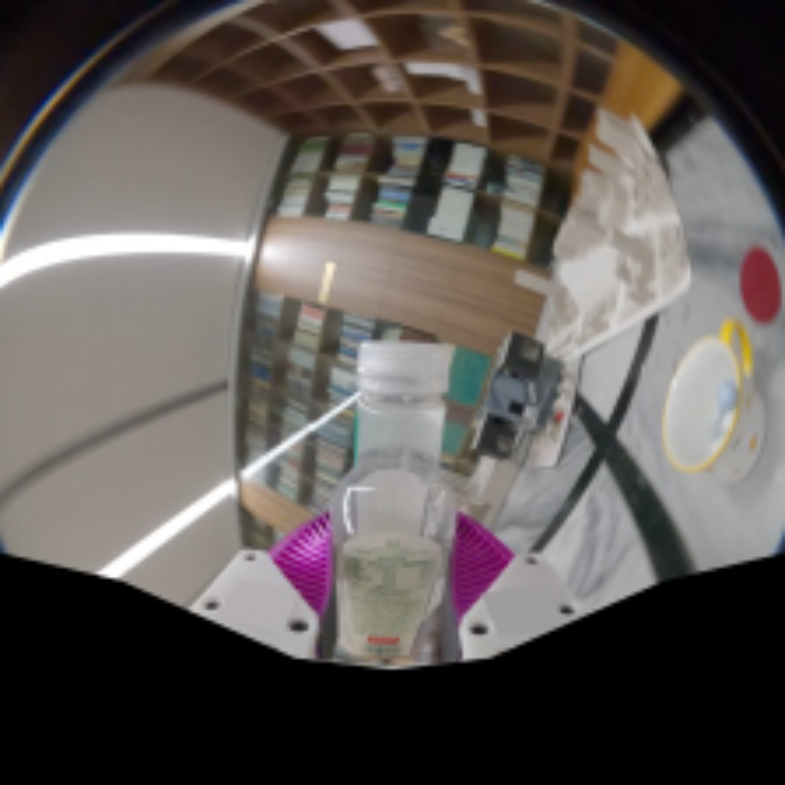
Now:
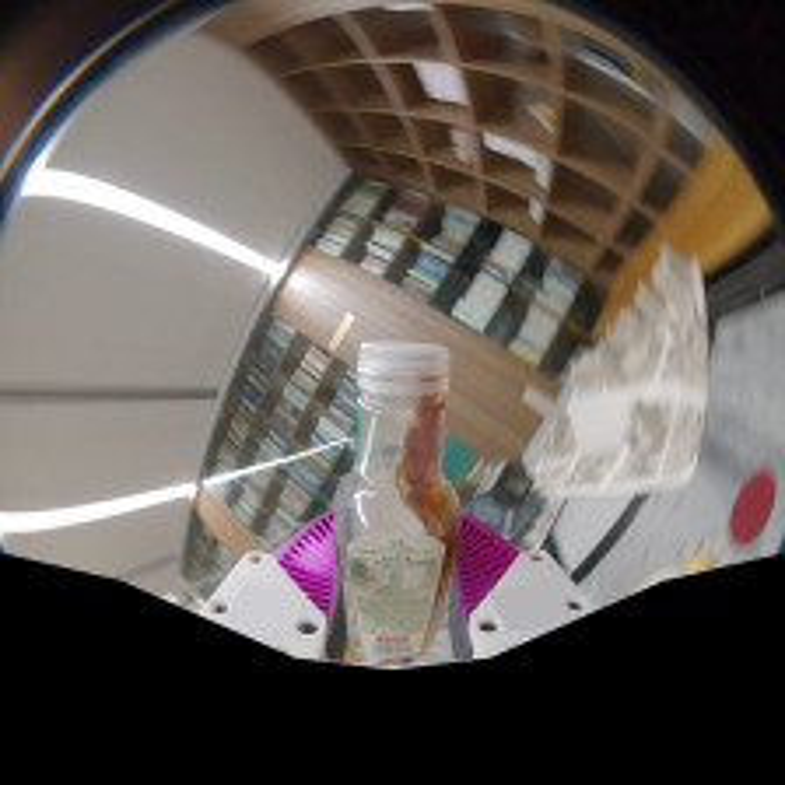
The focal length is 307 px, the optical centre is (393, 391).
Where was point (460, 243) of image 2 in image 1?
[416, 165]
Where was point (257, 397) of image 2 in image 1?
[266, 373]
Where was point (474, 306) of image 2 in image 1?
[447, 219]
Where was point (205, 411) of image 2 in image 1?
[221, 405]
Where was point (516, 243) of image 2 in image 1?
[470, 152]
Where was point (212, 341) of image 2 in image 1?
[206, 336]
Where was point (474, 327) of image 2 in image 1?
[453, 238]
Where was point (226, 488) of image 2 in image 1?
[264, 472]
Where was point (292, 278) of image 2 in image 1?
[264, 250]
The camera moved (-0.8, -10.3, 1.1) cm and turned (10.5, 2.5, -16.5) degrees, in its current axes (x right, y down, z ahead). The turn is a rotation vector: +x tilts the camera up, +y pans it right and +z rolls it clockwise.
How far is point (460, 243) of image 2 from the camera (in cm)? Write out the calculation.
In image 1: (416, 165)
Lens distortion: too large to triangulate
Depth ≈ 229.7 cm
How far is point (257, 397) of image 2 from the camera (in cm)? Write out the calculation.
In image 1: (266, 373)
Lens distortion: too large to triangulate
Depth ≈ 291.6 cm
